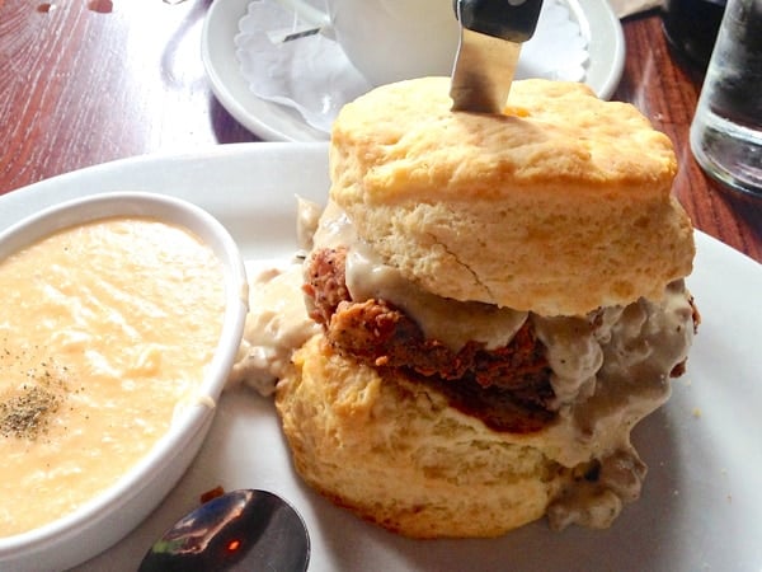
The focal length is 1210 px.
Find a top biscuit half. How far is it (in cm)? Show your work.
Position in the image: (513, 195)
Edge pixels: (330, 156), (691, 233)
Size in pixels = sqrt((691 - 330)**2 + (233 - 156)**2) = 369 px
Physical size ~ 8.8 cm
Depth = focal length * physical size / size in pixels = 1210 * 8.8 / 369 = 28.9 cm
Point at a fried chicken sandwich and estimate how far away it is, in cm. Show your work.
Position in the image: (489, 310)
Edge pixels: (421, 535), (558, 85)
Size in pixels = sqrt((558 - 421)**2 + (535 - 85)**2) = 470 px
Physical size ~ 12.0 cm
Depth = focal length * physical size / size in pixels = 1210 * 12.0 / 470 = 30.9 cm
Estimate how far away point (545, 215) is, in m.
0.284
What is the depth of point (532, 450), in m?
0.327
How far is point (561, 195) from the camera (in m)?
0.281
